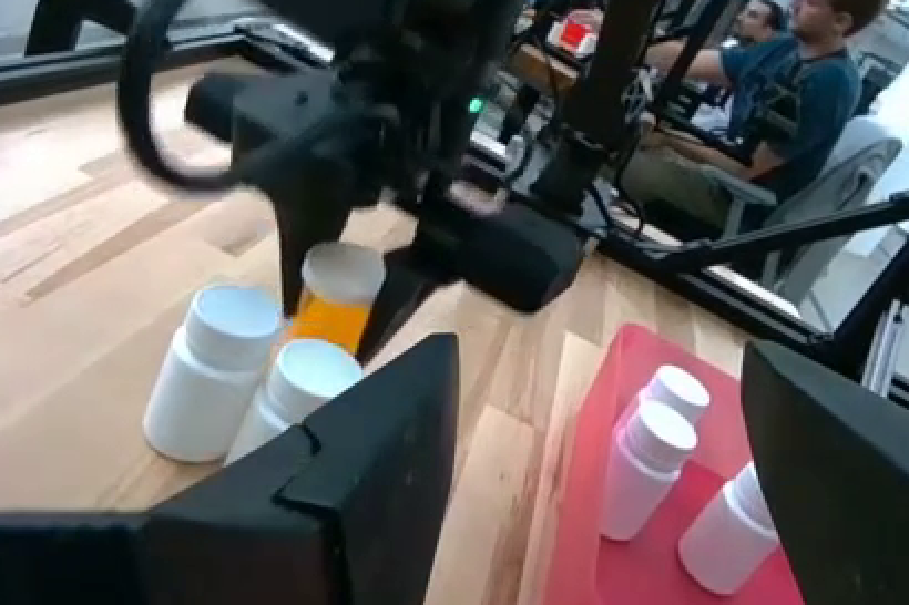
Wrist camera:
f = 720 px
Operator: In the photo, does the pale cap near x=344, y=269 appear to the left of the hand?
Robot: yep
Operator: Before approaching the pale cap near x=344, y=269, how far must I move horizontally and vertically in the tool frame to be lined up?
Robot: left: 10.3 centimetres and down: 6.5 centimetres
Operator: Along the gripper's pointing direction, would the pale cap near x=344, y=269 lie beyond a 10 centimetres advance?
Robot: yep
